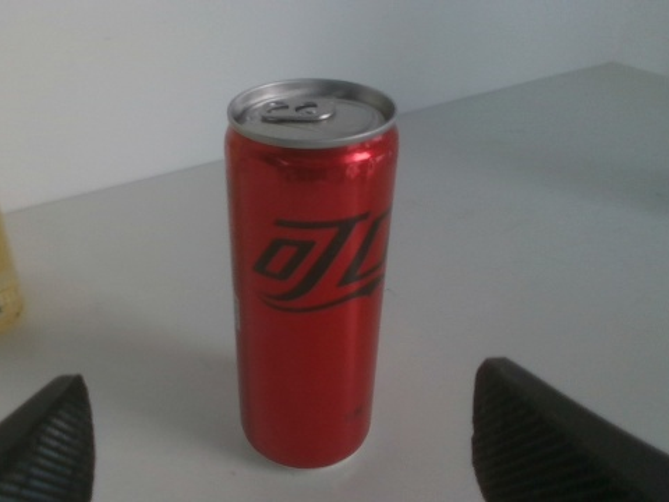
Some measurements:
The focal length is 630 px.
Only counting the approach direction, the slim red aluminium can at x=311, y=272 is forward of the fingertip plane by 8.0cm.
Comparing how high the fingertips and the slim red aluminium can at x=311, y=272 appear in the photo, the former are lower.
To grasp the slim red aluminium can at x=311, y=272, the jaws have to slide right.
